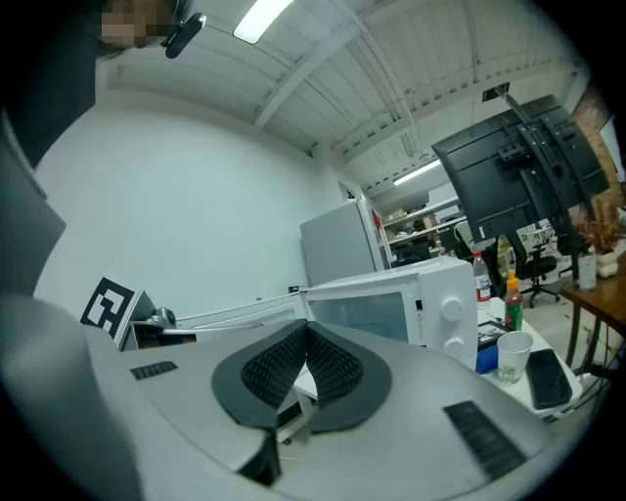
* **camera range to pixel (370, 173):** 269 cm
* **measured depth of pixel (387, 143):** 194 cm
* **estimated 3D distance, pixel (421, 307) to pixel (387, 143):** 268 cm
* **pixel (375, 156) depth:** 221 cm
* **which farther pixel (347, 291) vs pixel (421, 307):** Pixel (347, 291)
* **viewer distance to pixel (346, 283):** 39 cm
